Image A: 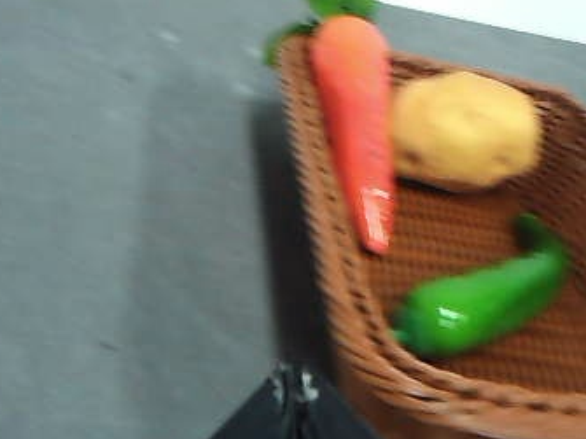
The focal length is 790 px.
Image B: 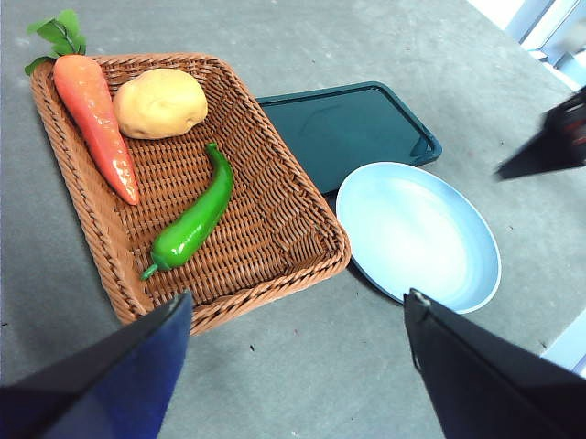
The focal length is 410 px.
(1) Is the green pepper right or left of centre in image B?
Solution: left
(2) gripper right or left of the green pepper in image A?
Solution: left
